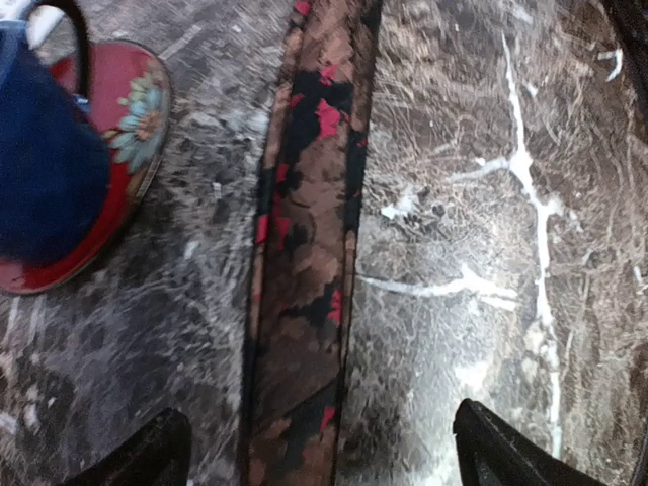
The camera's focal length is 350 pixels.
With depth held fixed, what translation aligns the gripper with the red saucer at (132, 88)? Left: 4.2 inches and up: 4.0 inches.
What's the z-distance of the red saucer at (132, 88) from the camera? 6.4 inches.
